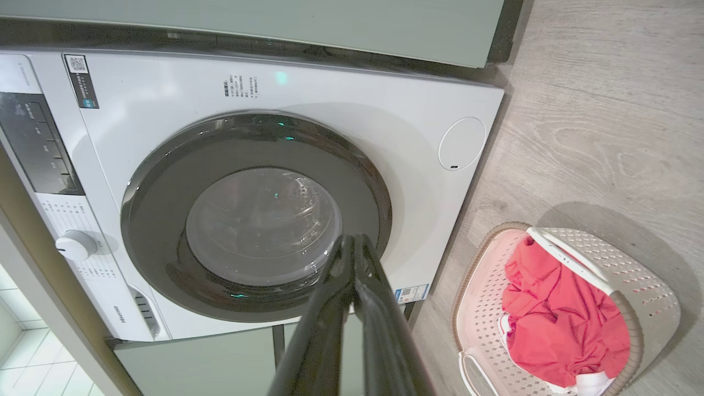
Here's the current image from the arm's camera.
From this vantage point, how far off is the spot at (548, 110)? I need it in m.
Around 0.47 m

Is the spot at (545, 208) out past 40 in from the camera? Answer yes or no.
No

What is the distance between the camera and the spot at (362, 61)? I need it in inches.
Around 18 in

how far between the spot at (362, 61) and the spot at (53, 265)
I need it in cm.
Around 67 cm

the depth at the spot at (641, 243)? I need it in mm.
Around 345 mm

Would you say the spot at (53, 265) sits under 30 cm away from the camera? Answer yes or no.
No

